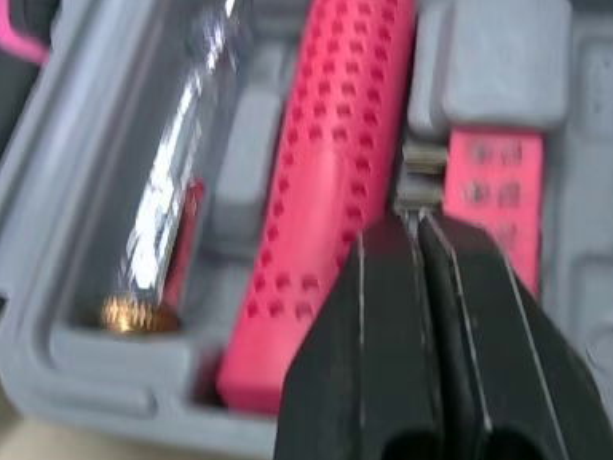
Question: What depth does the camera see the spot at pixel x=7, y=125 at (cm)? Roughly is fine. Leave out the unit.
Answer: 13

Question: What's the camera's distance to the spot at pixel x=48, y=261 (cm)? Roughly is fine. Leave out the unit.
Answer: 11

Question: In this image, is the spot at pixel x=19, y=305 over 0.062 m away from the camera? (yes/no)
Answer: Yes.

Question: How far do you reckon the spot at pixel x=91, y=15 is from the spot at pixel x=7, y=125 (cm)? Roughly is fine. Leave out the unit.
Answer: 3

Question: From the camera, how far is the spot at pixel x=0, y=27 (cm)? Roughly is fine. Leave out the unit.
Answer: 14

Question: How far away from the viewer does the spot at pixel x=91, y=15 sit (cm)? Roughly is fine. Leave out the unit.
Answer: 14

